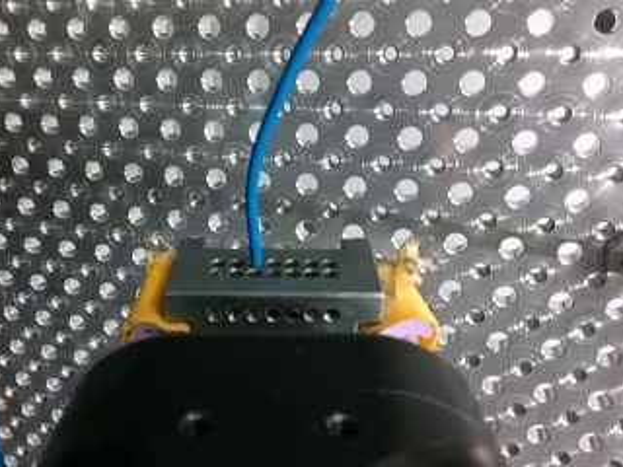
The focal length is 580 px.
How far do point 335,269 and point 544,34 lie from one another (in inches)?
5.03

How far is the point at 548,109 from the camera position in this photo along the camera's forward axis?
0.210m

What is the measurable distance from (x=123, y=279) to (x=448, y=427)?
0.749 feet

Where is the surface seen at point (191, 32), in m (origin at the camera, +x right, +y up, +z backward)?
(-0.047, 0.080, -0.230)

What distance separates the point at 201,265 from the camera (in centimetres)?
13.1

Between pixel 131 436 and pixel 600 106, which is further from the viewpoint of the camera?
pixel 600 106

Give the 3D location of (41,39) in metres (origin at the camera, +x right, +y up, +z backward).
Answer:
(-0.116, 0.083, -0.246)

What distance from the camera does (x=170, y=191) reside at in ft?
0.835

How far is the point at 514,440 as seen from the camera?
25.3 centimetres

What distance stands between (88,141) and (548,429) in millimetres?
232

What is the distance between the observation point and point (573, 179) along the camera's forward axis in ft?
0.708

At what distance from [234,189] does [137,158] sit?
0.047 meters

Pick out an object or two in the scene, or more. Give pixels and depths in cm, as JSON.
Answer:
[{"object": "connector", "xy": [269, 279], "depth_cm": 12.6}]

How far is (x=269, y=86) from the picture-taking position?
230 millimetres

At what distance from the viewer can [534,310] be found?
0.768ft

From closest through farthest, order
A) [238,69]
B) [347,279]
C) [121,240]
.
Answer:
[347,279]
[238,69]
[121,240]

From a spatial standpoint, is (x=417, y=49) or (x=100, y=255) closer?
(x=417, y=49)

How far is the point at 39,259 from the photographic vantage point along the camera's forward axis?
28.3 cm
